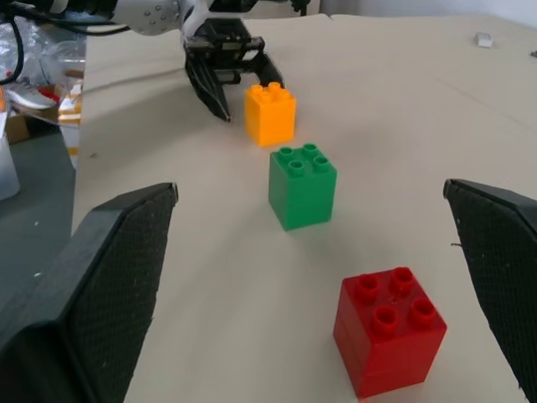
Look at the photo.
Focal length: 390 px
[request] Width of the orange cube at pixel x=271, y=106 greater than 0.08 meters? Write 1 for yes and 0 for no.
[reply] 0
[request] Let's figure out how wide the green cube at pixel x=302, y=173 is. Measure in m.
[reply] 0.042 meters.
[request] Report the depth value at the green cube at pixel x=302, y=173. Measure in m.
[reply] 0.222 meters.
